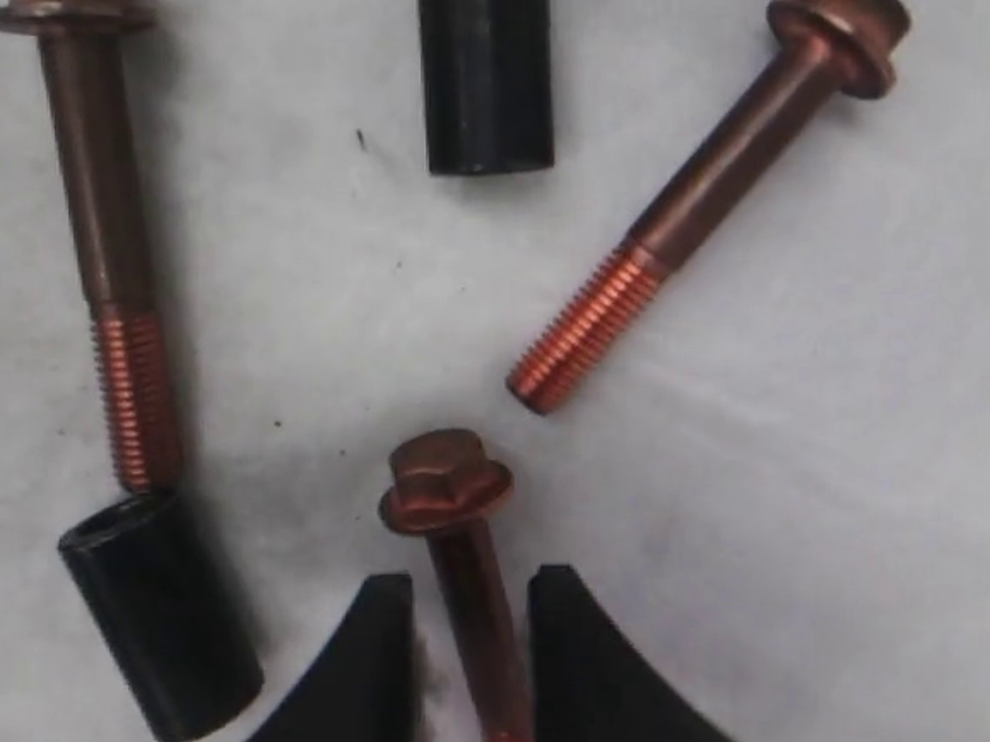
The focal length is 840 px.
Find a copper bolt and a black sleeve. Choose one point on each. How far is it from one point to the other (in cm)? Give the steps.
Copper bolt: pixel (447, 482), depth ≈ 12.6 cm
Black sleeve: pixel (159, 616), depth ≈ 12.6 cm
Gap across the image ≈ 4.7 cm
Depth gap = 12.6 − 12.6 = 0.0 cm
Distance = √(gap across the image² + depth gap²) = √(4.7² + 0.0²) = 4.7 cm
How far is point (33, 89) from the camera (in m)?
0.124
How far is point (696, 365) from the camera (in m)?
0.142
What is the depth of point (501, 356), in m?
0.138
